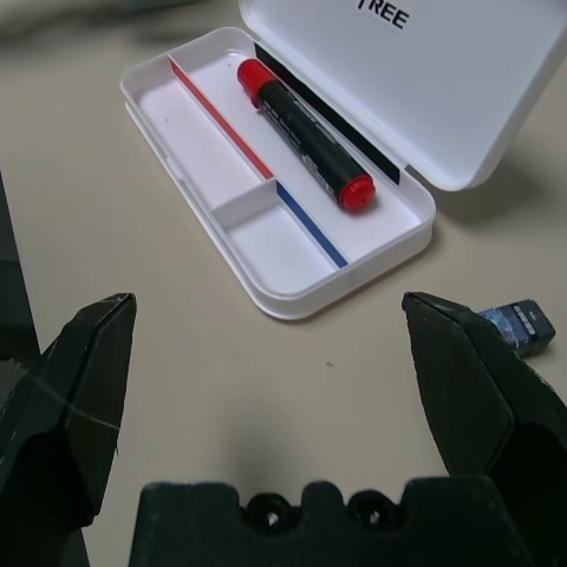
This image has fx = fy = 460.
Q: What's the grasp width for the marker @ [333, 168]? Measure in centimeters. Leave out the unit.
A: 1.6
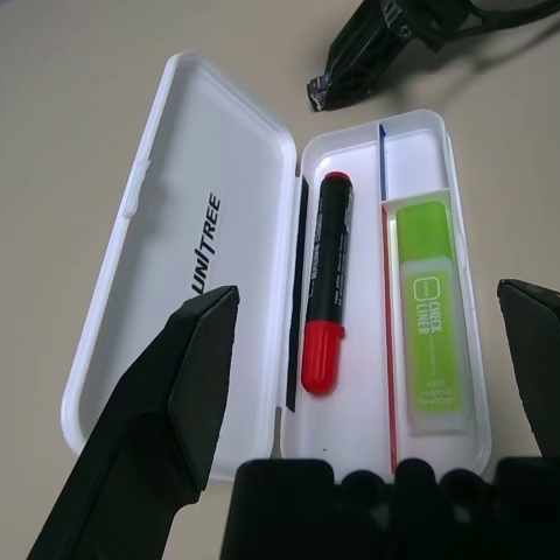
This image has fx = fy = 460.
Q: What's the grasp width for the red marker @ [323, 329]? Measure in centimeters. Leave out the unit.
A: 1.6
